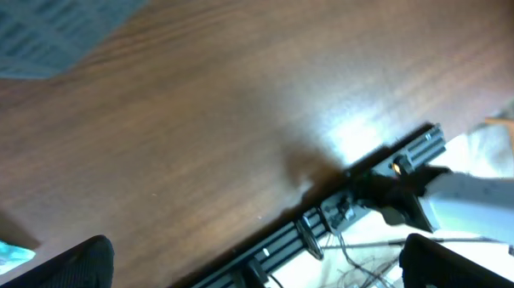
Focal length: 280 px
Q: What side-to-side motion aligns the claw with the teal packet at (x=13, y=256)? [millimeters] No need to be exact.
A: 304 left
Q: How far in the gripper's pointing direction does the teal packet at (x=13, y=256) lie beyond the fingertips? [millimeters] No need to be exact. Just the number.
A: 168
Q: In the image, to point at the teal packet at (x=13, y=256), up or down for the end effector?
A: down
